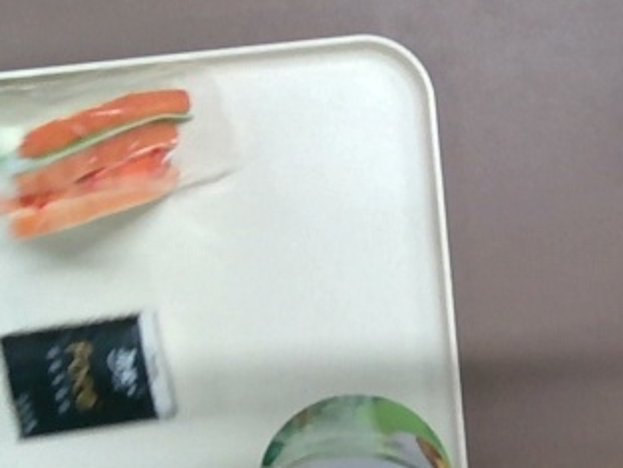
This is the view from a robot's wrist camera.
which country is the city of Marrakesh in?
Morocco
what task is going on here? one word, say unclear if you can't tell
Unclear
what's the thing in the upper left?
orange, sandwich-like item in clear wrap
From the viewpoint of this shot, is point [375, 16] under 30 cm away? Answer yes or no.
No.
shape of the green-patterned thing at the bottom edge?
round, partly cut off
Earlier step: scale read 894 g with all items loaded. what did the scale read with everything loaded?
894 g
